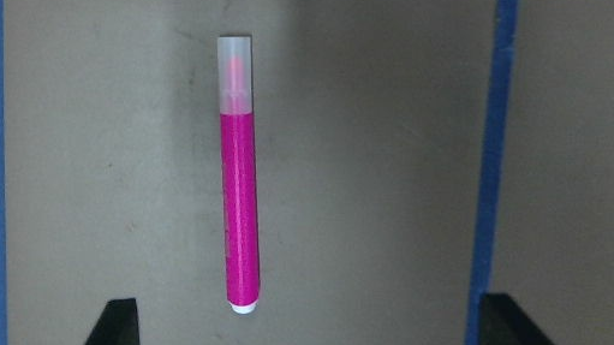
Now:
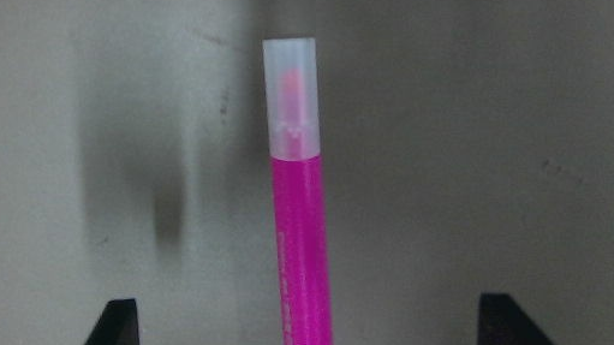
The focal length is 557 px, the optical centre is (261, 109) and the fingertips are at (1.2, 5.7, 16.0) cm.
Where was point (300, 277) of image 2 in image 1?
[235, 186]
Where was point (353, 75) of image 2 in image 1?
[273, 62]
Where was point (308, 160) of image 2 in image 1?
[242, 115]
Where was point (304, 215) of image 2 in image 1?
[239, 150]
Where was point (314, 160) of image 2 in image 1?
[247, 116]
